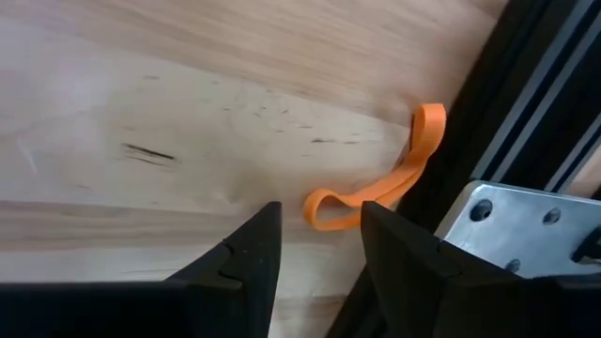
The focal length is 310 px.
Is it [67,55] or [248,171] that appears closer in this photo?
[67,55]

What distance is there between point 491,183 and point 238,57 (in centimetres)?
9.6

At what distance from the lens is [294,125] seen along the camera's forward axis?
3.83 inches

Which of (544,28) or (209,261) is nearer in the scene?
(209,261)

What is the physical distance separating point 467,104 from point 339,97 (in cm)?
5.0

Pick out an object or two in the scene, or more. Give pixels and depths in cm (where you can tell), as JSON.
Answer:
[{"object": "orange rubber band", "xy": [398, 180]}, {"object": "silver bracket", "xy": [526, 225], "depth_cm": 13.0}, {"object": "black frame rail", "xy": [526, 103], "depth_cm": 9.9}]

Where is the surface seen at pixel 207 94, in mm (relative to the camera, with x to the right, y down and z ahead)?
(-25, -20, 83)

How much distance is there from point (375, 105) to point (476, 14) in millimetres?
46

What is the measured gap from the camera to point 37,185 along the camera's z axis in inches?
3.07

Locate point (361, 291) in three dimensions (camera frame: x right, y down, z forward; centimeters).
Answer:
(3.0, 6.0, 15.0)

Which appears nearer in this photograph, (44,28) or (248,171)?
(44,28)

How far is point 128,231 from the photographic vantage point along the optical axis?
0.09 m

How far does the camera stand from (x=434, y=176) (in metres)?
0.12

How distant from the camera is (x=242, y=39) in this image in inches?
3.14

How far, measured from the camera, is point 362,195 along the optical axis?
11.8 cm

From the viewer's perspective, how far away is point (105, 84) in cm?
7.3

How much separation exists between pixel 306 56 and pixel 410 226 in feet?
0.18

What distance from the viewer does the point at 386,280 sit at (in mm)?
85
